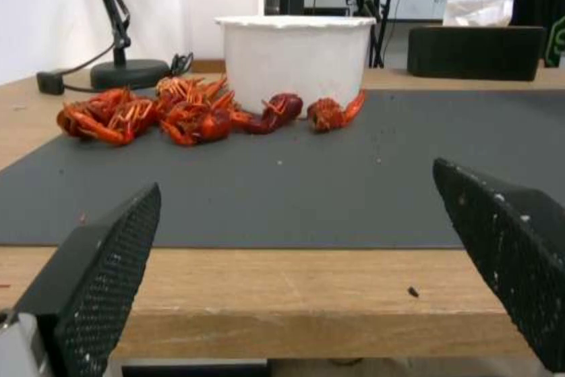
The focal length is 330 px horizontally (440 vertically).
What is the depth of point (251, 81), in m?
0.406
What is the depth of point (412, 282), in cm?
16.9
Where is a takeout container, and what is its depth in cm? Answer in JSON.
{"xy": [311, 57], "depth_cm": 37.4}
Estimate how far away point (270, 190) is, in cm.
25.2
